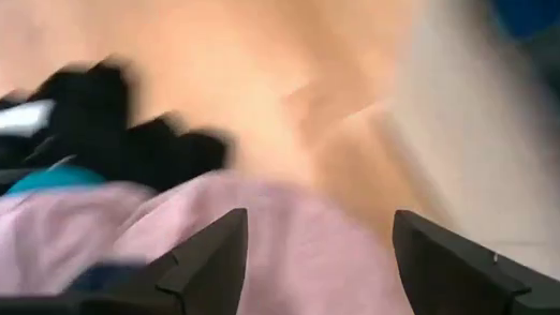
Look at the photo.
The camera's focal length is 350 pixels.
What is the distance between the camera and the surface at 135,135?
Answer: 0.338 metres
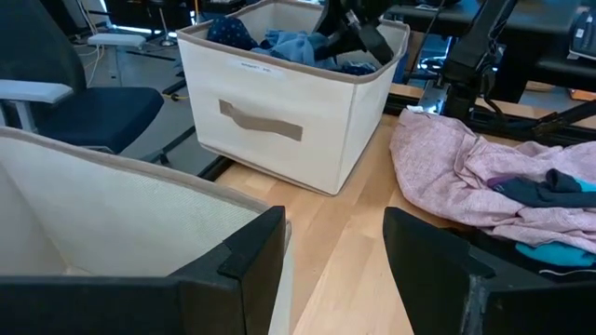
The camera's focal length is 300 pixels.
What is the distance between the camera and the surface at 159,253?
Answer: 0.271 metres
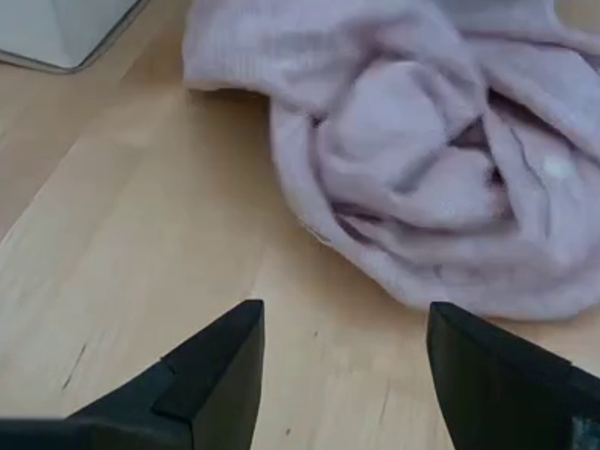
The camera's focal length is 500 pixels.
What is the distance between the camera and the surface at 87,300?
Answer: 0.249 metres
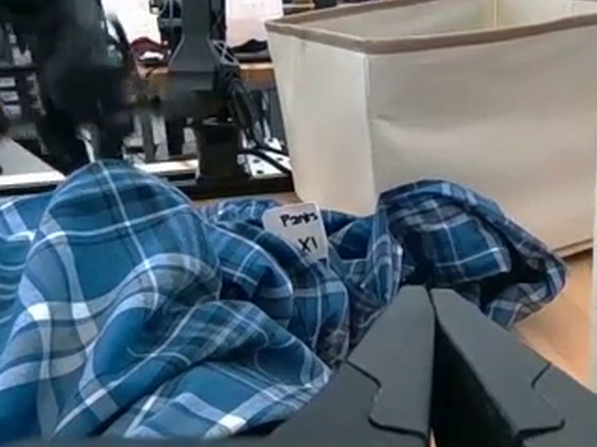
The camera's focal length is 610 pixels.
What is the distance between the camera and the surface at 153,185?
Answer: 0.261 metres
